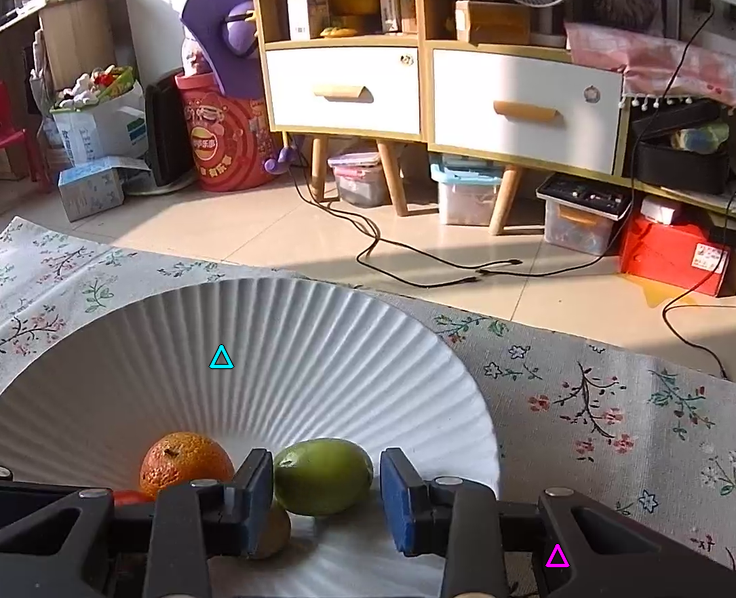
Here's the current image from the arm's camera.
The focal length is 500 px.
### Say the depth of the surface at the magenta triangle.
6.8 centimetres

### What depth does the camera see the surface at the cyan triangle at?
22.4 centimetres

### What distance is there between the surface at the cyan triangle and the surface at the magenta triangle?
18.5 centimetres

